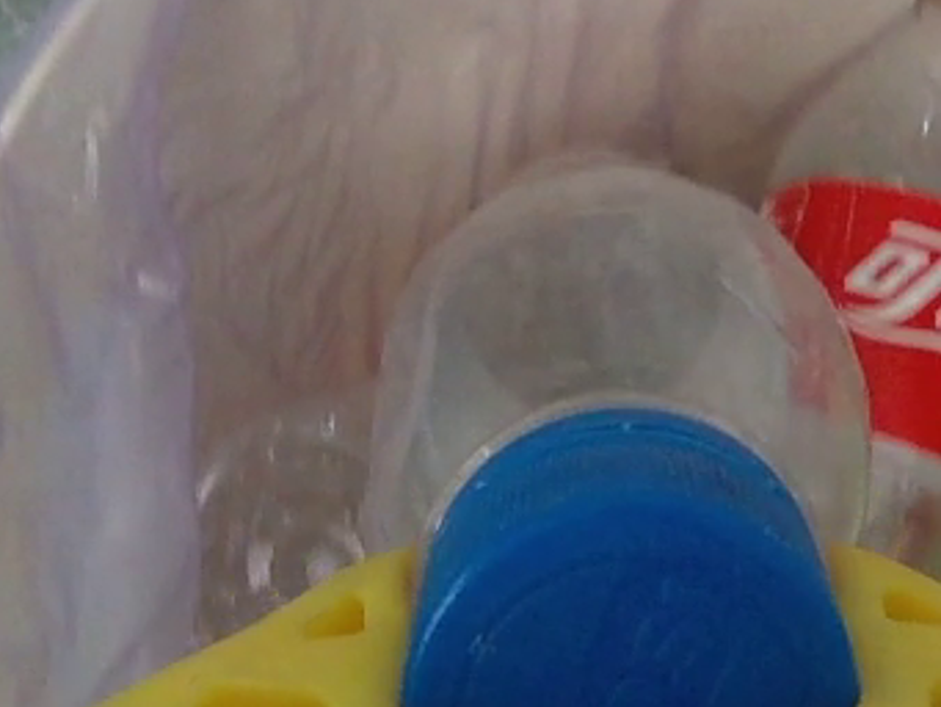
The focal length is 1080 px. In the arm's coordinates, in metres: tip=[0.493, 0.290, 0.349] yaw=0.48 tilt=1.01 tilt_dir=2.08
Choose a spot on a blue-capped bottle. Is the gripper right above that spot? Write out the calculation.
Blue-capped bottle: pixel (622, 470)
Where the gripper would land: (625, 630)
Error right in the picture ≈ 0.002 m
Error up in the picture ≈ 0.004 m
Picture right, in the arm's axes = (cos(yaw), sin(yaw)) = (cos(0.48), sin(0.48)) = (0.887, 0.462)
Picture up, in the arm's axes = (-sin(yaw), cos(yaw)) = (-0.462, 0.887)
Move = error right × picture right + error up × picture up = 0.002 × (0.887, 0.462) + 0.004 × (-0.462, 0.887) = (0.000, 0.004) m
New position = tip + move = (0.493, 0.290) + (0.000, 0.004) = (0.493, 0.294) m
Distance to move = √(0.000² + 0.004²) = 0.004 m
Lined up (within 0.02 m)? 0.004 < 0.02, so yes
